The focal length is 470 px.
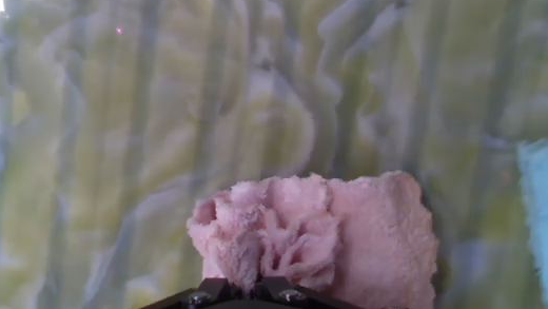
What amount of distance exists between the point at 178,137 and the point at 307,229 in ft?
0.356

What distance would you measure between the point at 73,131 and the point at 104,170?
0.095ft

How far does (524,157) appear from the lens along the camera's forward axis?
0.263 meters

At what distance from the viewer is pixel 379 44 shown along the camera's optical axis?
10.53 inches

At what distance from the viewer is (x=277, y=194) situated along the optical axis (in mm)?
210

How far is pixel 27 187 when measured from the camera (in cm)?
27.6

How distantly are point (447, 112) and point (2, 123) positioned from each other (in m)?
0.255

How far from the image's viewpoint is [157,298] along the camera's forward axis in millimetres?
283

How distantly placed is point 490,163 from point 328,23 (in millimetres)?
120

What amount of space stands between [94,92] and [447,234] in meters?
0.218

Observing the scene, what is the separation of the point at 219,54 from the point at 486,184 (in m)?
0.167

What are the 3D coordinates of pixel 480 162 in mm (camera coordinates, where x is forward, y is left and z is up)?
(274, -116, -5)

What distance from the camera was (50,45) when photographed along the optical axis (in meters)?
0.267

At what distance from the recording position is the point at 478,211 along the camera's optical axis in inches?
10.90

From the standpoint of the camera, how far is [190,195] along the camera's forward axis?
0.907ft

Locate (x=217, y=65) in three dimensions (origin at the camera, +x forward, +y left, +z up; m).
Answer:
(0.269, 0.032, 0.050)

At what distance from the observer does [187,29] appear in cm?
26.6

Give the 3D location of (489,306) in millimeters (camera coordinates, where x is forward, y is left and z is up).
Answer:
(282, -124, -88)
